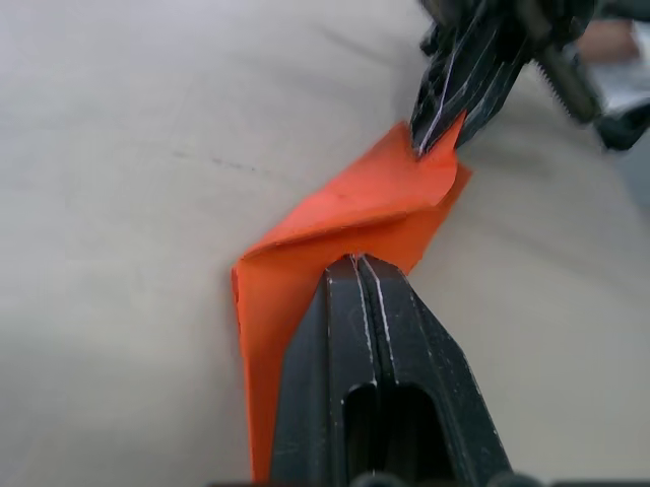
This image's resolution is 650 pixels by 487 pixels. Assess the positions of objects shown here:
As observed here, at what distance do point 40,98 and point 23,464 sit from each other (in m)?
0.109

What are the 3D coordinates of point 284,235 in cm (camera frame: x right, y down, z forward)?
(-1.0, -0.1, 10.3)

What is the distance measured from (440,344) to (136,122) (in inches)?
4.75

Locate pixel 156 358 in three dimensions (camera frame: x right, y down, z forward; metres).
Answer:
(-0.036, 0.026, 0.088)

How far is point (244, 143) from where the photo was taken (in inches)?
5.58

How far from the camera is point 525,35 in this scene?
158 millimetres

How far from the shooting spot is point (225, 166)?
0.132 m

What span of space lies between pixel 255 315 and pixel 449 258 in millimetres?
71

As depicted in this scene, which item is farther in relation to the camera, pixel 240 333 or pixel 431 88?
pixel 431 88

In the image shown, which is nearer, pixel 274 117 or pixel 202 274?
pixel 202 274

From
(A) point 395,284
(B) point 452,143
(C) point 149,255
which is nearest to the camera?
(A) point 395,284

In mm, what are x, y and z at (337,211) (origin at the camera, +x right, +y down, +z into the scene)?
(4, -8, 114)

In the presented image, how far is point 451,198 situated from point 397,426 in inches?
4.30

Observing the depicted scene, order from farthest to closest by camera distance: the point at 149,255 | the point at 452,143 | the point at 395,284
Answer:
1. the point at 452,143
2. the point at 149,255
3. the point at 395,284

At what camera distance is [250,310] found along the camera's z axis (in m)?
0.092

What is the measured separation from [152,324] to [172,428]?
24 millimetres

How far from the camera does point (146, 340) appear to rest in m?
0.089

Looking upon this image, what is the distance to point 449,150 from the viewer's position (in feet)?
0.492

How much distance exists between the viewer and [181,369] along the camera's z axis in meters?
0.087

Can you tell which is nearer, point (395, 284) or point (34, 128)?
point (395, 284)

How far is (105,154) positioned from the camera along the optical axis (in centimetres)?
12.1

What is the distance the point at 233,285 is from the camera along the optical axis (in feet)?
0.332

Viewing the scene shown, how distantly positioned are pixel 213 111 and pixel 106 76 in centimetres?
4.0
